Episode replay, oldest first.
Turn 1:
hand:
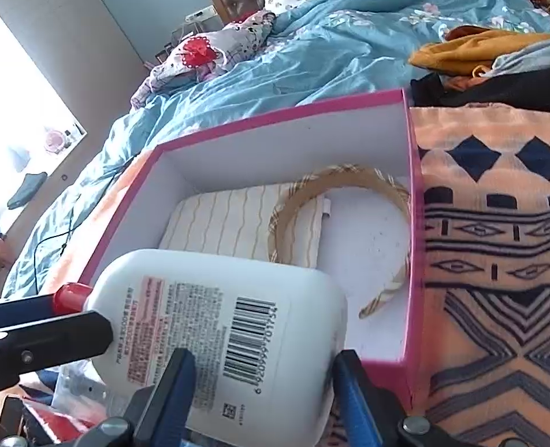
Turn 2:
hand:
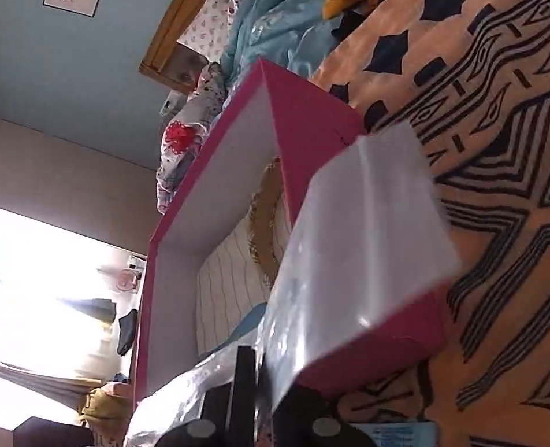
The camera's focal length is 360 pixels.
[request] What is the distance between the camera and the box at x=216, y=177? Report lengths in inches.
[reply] 15.0 in.
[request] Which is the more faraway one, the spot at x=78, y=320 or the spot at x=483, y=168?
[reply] The spot at x=78, y=320.
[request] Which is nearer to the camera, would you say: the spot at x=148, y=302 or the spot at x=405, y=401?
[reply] The spot at x=405, y=401.
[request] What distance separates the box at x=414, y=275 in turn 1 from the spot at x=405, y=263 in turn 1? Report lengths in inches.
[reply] 3.9 in.
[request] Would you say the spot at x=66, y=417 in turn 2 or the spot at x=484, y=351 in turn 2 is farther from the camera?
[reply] The spot at x=66, y=417 in turn 2.
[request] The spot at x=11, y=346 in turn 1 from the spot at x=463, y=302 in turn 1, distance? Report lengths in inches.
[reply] 11.4 in.
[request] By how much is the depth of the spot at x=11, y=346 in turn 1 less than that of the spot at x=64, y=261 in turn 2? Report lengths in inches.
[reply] 91.0 in.
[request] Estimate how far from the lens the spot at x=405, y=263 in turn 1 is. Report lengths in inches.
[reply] 10.8 in.
